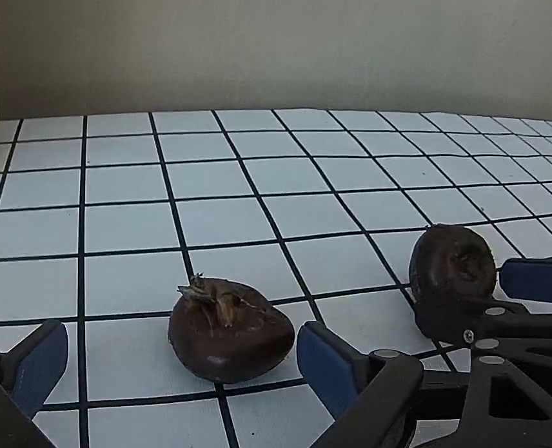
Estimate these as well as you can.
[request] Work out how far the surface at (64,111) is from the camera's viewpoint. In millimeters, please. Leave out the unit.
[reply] 344
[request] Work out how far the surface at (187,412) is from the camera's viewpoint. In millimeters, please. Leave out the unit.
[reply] 152
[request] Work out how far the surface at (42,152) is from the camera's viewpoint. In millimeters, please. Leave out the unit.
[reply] 273
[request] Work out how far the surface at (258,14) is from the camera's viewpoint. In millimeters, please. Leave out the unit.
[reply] 350
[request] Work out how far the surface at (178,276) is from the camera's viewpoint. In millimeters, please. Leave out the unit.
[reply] 206
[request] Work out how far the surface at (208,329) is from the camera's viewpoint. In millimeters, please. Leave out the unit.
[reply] 157
